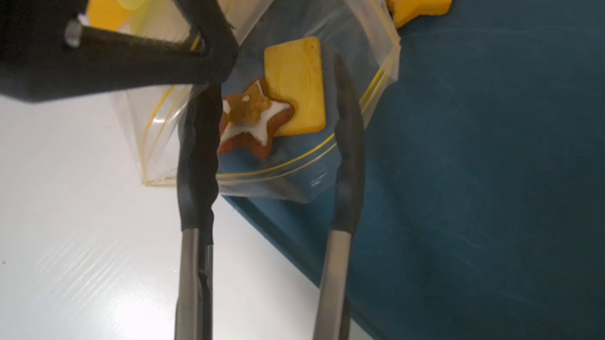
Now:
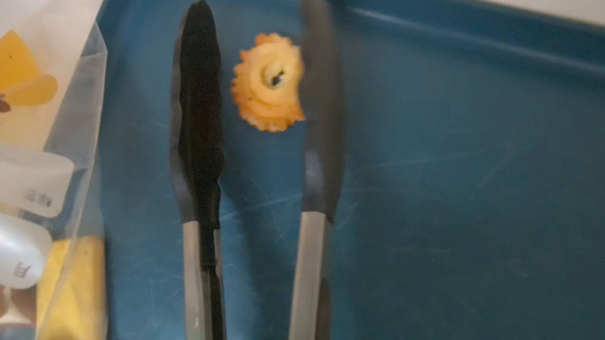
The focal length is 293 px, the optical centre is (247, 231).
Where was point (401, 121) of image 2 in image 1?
[578, 5]
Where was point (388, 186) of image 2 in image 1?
[556, 43]
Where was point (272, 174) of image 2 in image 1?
[477, 12]
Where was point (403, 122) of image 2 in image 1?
[579, 6]
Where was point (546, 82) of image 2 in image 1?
out of view
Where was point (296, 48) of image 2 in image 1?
out of view
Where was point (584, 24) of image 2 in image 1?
out of view
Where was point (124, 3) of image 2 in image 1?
out of view
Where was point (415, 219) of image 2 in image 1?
[568, 68]
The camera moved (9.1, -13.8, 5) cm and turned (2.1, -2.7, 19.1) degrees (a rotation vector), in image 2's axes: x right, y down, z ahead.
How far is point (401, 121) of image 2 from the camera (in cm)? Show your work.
In image 1: (578, 5)
Lens distortion: small, but non-square pixels can throw off triangulation
Depth ~ 12.3 cm
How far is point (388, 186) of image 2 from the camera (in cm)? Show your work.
In image 1: (556, 43)
Lens distortion: small, but non-square pixels can throw off triangulation
Depth ~ 12.2 cm
